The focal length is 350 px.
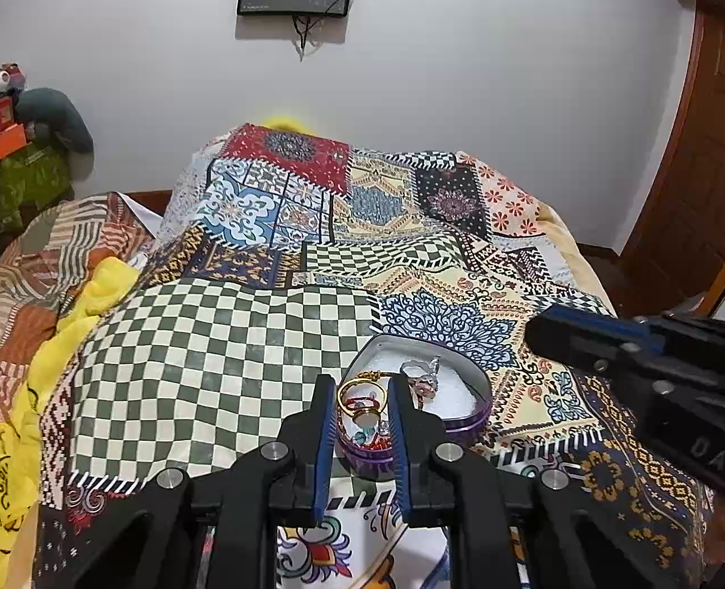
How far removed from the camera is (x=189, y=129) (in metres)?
1.169

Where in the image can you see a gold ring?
(363,393)

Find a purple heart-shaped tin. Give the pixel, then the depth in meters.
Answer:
(468, 419), 0.183 meters

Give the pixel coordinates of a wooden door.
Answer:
[724, 160]

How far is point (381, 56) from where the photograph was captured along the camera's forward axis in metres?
1.098

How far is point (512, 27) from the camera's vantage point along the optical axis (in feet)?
3.332

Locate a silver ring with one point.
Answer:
(422,372)

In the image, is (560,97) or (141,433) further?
(560,97)

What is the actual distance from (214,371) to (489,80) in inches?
58.98

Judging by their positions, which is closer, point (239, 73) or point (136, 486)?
point (136, 486)

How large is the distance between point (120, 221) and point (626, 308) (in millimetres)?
2281

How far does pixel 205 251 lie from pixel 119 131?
4.226 feet

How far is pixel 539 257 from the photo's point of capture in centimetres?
58.2

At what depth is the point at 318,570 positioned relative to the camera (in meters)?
0.139

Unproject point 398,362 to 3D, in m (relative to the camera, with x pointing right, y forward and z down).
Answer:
(0.025, 0.238, 0.047)

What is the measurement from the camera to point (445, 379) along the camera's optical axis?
0.729 ft

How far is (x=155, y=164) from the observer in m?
1.228

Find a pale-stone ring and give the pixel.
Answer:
(366, 421)

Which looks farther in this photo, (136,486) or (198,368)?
(198,368)

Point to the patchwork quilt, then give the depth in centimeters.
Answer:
[228,363], 23.7 centimeters

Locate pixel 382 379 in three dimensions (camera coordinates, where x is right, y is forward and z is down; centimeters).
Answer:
(1.4, 23.0, 5.7)

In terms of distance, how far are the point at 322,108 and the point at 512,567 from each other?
4.671ft

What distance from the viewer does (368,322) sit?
291 millimetres
